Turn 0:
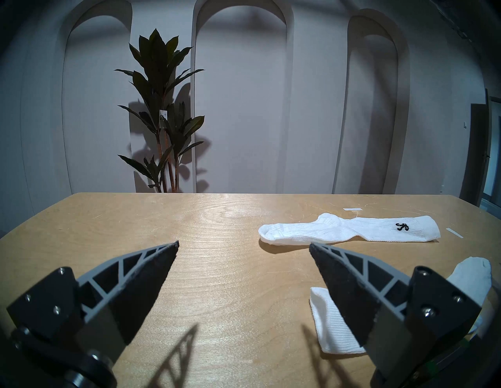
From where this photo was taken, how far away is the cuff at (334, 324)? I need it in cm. 13.1cm
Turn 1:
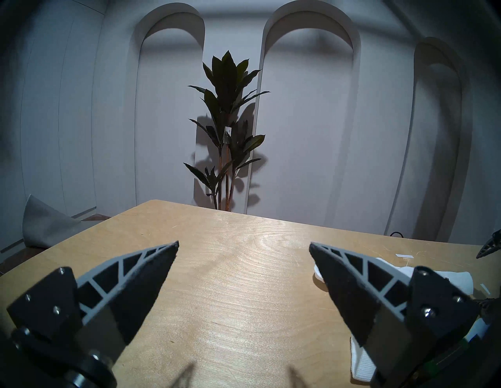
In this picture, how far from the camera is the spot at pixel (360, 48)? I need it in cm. 128.8cm
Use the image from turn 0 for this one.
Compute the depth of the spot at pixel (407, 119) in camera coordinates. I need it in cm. 164.9cm
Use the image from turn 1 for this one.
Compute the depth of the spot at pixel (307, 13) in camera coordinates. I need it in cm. 141.5cm
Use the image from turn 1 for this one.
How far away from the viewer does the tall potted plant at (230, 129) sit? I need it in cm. 145.5cm
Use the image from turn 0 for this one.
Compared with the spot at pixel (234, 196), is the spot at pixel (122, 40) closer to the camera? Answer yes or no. No
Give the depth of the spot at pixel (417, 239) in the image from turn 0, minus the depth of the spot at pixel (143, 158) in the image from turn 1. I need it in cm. -168.5cm
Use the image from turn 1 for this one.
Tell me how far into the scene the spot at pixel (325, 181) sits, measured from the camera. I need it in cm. 174.1cm
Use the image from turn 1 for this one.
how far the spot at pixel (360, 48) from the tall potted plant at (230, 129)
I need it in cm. 124.0cm
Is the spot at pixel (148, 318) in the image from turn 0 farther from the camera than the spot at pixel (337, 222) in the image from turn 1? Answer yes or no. No
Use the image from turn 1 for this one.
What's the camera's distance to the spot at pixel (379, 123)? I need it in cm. 139.1cm
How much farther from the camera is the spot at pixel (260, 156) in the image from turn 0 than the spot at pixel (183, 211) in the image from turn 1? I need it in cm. 128.5cm
